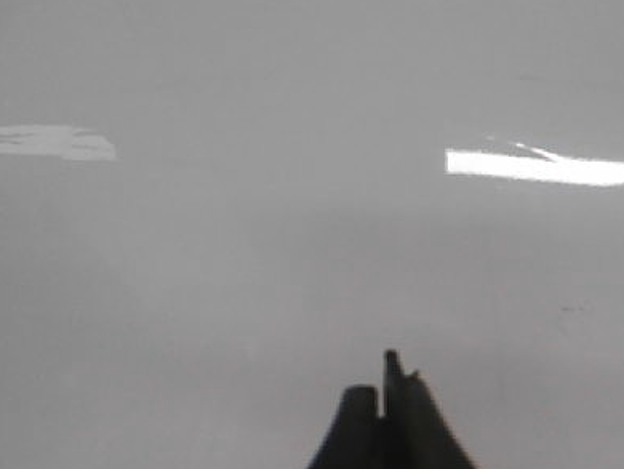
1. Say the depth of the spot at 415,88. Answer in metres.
0.349m
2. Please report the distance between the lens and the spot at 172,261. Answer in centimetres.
37.7cm
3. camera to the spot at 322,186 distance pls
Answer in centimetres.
36.0cm
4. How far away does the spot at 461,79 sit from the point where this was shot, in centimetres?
34.4cm
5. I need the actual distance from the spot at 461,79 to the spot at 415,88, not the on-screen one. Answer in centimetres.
2.1cm
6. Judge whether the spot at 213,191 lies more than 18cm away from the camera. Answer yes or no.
yes
